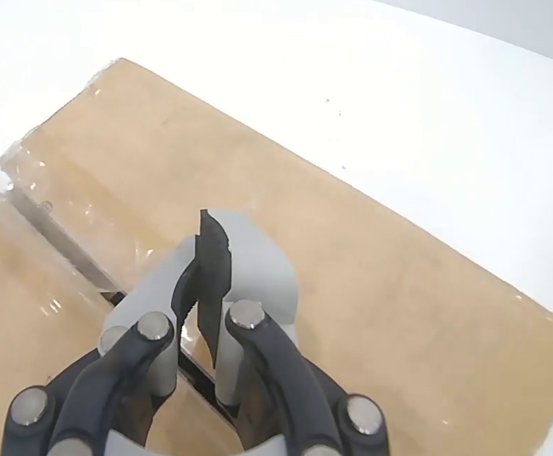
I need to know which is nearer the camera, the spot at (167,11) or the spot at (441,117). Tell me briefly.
Going with the spot at (441,117).

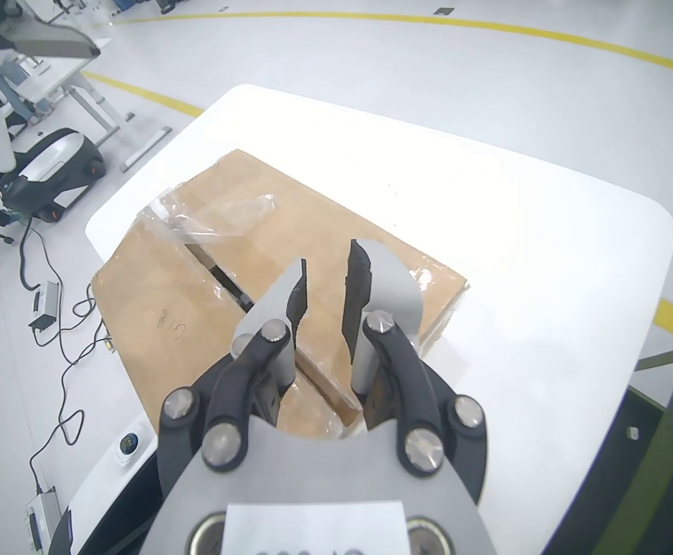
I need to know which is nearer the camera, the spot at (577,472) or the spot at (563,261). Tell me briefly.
Going with the spot at (577,472).

